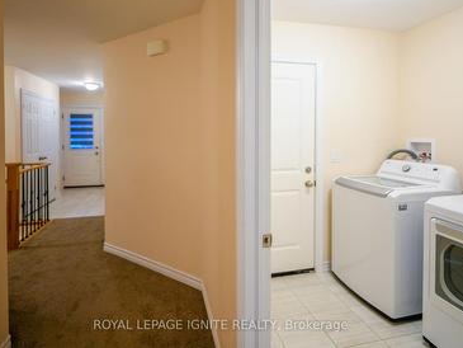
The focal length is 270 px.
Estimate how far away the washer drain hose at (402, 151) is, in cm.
257.2
